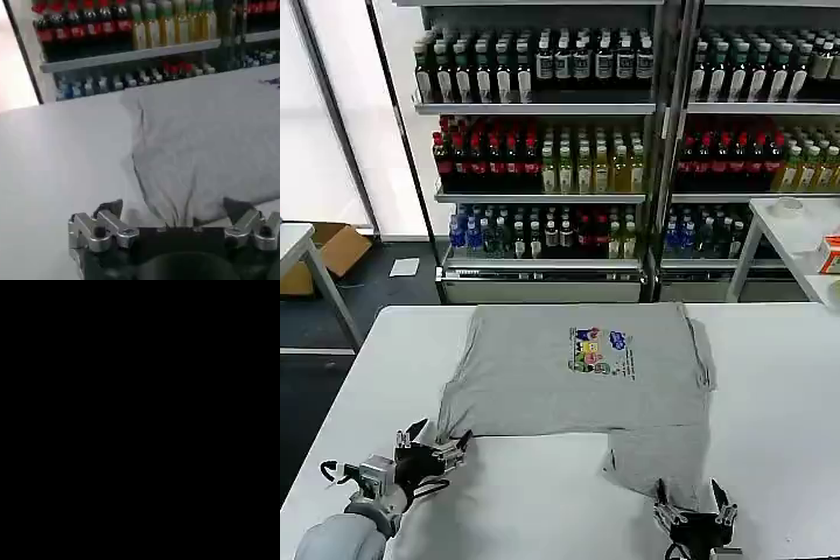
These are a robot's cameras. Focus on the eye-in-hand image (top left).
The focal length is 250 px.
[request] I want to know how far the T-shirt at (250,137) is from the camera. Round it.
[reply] 31 cm.
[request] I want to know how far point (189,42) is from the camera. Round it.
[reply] 125 cm.
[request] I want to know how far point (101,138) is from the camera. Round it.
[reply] 36 cm.
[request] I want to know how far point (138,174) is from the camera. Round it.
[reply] 28 cm.
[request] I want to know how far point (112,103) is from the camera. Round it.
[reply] 47 cm.
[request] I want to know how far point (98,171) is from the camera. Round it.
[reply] 29 cm.
